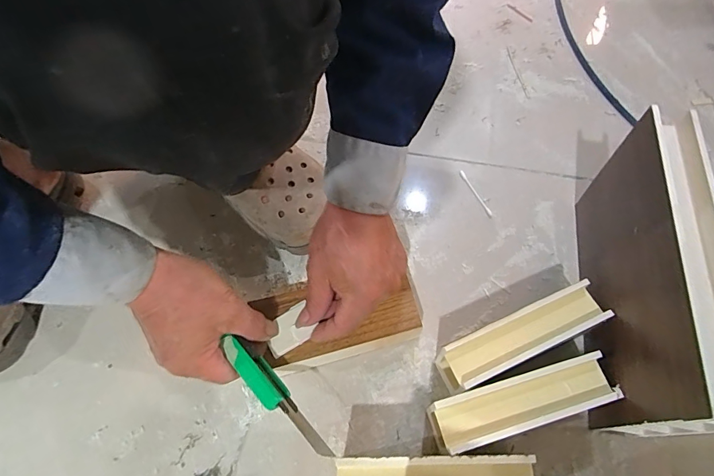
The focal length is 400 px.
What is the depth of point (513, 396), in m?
0.336
